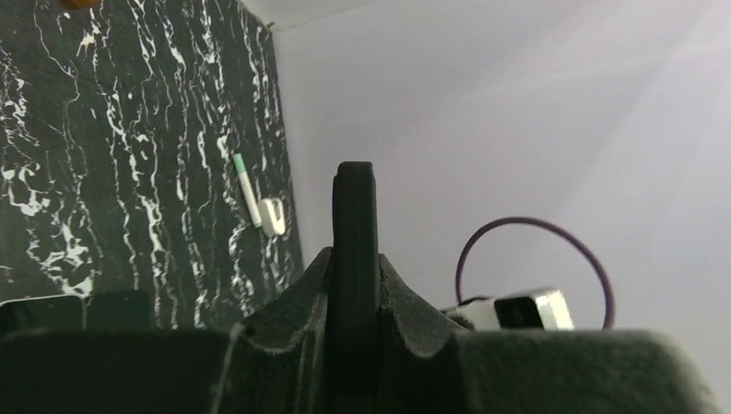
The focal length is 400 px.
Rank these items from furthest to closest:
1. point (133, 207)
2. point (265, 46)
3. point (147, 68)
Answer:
point (265, 46)
point (147, 68)
point (133, 207)

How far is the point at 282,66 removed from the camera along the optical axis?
34.40 inches

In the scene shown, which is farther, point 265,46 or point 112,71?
point 265,46

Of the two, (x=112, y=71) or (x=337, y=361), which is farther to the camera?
(x=112, y=71)

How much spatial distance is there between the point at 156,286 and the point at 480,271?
1.886ft

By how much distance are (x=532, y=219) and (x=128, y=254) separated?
0.66m

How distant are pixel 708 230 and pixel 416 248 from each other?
0.50 metres

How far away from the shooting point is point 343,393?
0.09m

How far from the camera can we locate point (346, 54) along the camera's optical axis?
33.55 inches

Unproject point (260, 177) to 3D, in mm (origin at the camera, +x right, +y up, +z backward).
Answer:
(-186, 52, -705)

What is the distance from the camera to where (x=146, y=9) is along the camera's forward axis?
0.49 metres

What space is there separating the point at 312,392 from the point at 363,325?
27 millimetres

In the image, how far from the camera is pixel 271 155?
2.501 feet

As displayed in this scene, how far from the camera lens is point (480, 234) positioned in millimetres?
782

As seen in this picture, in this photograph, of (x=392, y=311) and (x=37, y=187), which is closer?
(x=392, y=311)

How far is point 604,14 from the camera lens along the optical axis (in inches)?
28.46

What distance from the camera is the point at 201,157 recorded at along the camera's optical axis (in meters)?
0.55

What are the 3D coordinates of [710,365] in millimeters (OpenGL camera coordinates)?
(594, -273, -684)

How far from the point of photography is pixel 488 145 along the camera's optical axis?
778 millimetres

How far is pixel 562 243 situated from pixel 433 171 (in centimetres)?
27.7

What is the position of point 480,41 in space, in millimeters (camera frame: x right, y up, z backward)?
(226, 323, -781)

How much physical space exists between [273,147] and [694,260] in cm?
78.2

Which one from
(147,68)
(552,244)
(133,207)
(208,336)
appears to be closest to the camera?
(208,336)
